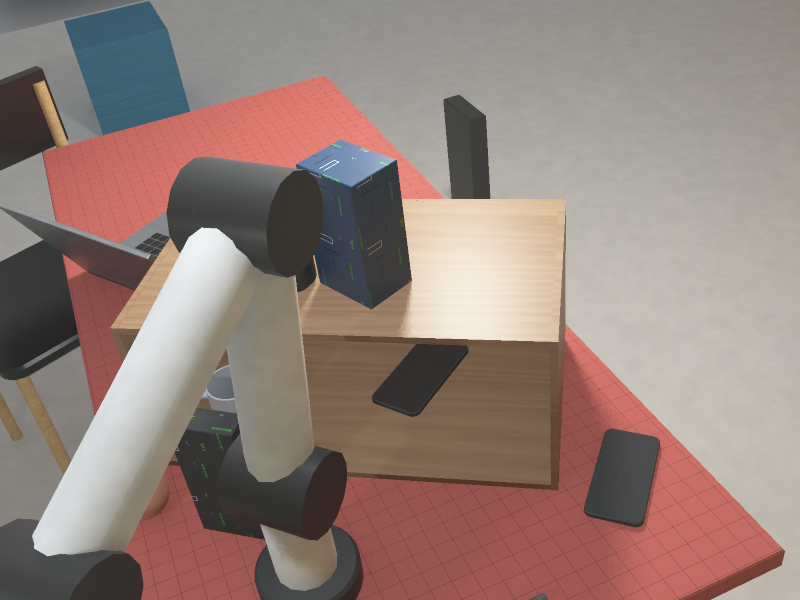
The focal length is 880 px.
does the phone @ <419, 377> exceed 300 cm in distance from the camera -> no
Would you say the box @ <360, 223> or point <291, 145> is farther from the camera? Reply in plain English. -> Point <291, 145>.
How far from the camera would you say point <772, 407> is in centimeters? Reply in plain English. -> Close to 205 cm.
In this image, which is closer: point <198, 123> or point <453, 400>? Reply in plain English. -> Point <453, 400>, it seems.
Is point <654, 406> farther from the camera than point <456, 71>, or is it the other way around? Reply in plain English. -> Point <456, 71> lies farther out.
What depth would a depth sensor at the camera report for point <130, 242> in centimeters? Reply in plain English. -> 161 cm.
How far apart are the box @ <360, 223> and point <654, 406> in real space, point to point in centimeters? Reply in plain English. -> My estimate is 137 cm.
